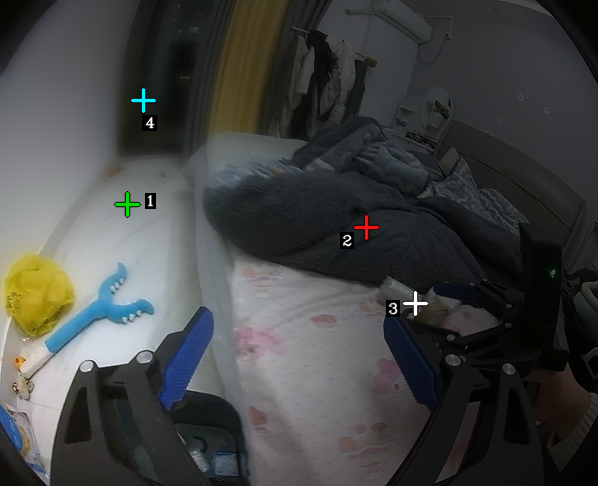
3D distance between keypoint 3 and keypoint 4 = 2374 mm
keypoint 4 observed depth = 1396 mm
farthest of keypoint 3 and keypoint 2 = Keypoint 2
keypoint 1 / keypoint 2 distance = 1421 mm
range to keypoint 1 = 1121 mm
